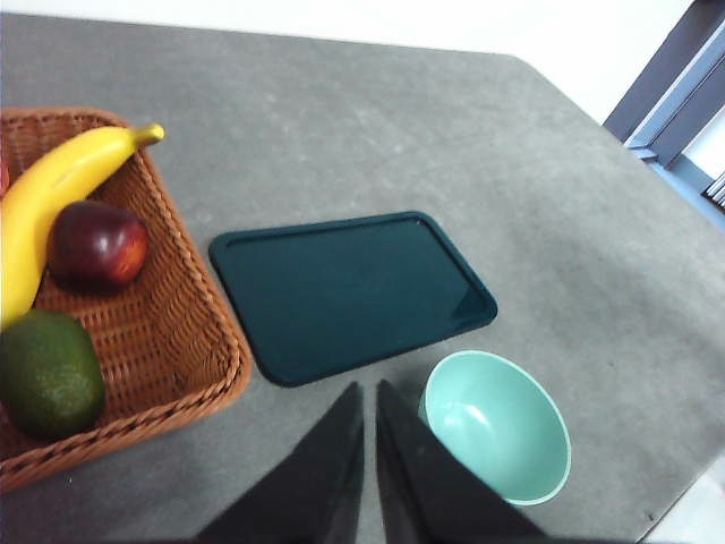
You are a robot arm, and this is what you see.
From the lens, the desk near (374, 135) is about 71 cm away.
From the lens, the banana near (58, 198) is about 37 cm away.
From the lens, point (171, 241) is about 38 cm away.
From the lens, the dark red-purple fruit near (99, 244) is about 35 cm away.
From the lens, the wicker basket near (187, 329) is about 36 cm away.
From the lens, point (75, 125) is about 43 cm away.
